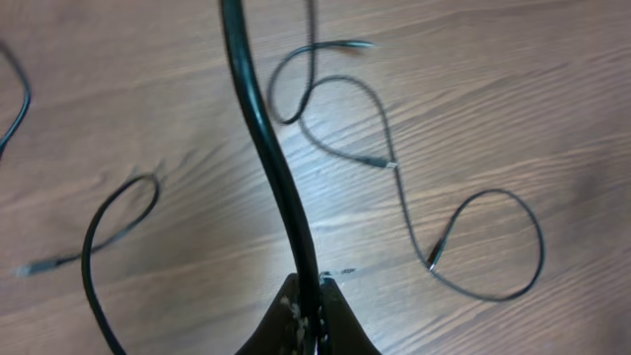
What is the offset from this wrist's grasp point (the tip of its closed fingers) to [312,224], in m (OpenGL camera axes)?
(-0.005, -0.022, -0.297)

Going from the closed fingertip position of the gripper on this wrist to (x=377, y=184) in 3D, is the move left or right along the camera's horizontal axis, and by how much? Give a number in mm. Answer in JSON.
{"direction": "right", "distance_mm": 77}

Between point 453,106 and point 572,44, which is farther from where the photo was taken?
point 572,44

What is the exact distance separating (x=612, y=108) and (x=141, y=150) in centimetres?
64.8

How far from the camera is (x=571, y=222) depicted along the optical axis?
45.2cm

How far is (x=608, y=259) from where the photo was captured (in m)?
0.461

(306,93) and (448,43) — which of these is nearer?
(306,93)

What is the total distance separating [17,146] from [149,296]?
0.215 m

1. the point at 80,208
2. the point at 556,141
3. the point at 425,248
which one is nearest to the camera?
the point at 80,208

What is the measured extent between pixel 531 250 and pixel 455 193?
141 mm

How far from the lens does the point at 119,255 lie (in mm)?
356

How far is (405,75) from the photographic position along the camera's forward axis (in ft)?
1.362

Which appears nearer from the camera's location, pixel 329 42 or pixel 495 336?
pixel 329 42

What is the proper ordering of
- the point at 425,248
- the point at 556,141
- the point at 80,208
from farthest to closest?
the point at 556,141
the point at 425,248
the point at 80,208

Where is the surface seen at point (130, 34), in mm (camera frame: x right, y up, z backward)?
(-213, 165, -363)

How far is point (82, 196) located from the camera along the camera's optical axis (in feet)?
1.153

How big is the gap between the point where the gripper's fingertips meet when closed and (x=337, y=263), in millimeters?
311

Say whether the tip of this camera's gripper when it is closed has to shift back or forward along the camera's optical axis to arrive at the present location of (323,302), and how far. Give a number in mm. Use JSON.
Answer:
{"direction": "back", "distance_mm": 21}

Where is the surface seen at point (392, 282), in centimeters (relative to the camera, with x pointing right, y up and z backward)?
(9.7, -13.3, -40.8)

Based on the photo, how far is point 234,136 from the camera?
379mm

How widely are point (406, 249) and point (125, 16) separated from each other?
17.20 inches

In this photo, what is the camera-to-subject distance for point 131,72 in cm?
36.2

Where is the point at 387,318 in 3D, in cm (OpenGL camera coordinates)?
(9.1, -17.8, -40.6)

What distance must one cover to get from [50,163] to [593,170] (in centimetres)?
70.1

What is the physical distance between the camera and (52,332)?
34.4cm

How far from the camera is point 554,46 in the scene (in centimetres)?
45.4

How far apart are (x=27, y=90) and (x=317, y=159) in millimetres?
328
